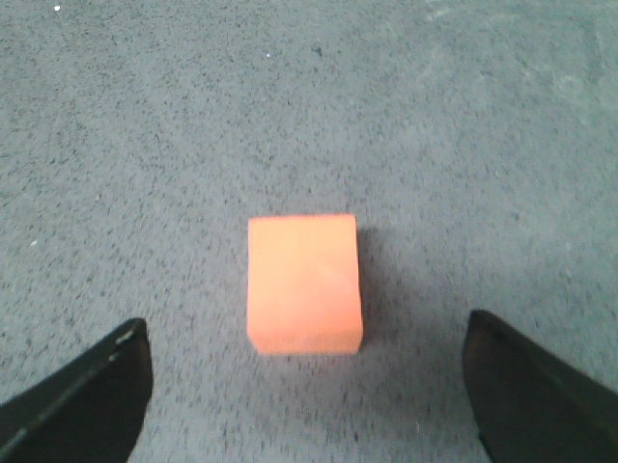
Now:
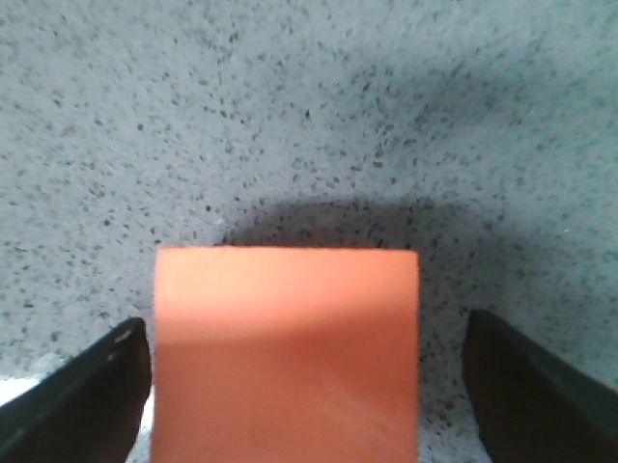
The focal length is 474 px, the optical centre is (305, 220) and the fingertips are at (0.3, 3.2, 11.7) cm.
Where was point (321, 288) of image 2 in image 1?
[315, 233]
